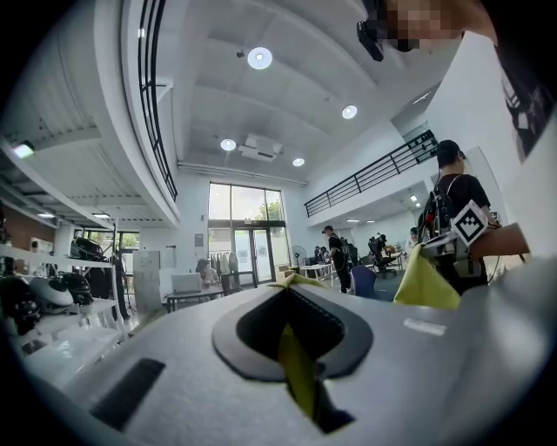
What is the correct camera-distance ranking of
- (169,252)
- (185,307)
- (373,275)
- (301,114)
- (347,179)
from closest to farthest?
(373,275), (185,307), (169,252), (301,114), (347,179)

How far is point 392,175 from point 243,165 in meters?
5.653

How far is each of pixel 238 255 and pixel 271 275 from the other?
1.576m

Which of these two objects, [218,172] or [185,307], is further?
[218,172]

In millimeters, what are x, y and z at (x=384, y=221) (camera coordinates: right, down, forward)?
(5848, 160, 6473)

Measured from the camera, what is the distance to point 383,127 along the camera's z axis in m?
3.329

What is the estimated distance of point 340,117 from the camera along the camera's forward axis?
385.1 centimetres

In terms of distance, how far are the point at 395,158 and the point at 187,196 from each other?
7.096 meters

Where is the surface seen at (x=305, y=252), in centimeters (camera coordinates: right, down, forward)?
(90.0, 134.1, 515.6)

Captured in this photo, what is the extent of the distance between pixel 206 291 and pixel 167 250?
8.978ft

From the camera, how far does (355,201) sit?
4355 millimetres

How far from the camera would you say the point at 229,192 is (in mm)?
5233

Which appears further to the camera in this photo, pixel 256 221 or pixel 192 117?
pixel 256 221

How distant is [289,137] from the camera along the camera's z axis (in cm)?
483.9

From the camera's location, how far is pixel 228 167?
4.787m

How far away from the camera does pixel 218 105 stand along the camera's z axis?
3060 millimetres

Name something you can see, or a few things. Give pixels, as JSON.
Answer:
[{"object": "yellow strip", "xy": [298, 366]}]

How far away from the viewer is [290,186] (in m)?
6.733
